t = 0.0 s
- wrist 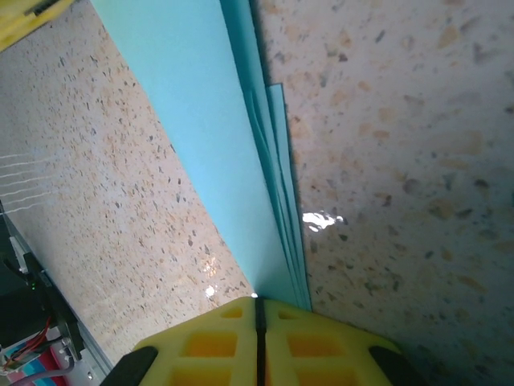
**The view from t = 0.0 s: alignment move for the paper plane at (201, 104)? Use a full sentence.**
The lateral and vertical move bringing the gripper in line with the paper plane at (201, 104) is 0.016 meters left and 0.057 meters up.

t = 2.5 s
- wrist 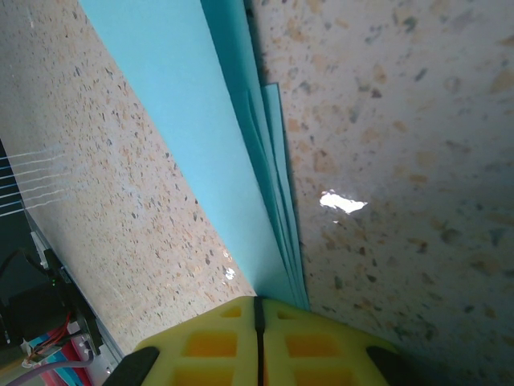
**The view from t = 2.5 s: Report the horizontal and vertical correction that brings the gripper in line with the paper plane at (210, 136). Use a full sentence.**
Centering the claw on the paper plane at (210, 136) means moving it 0.014 meters left and 0.050 meters up.

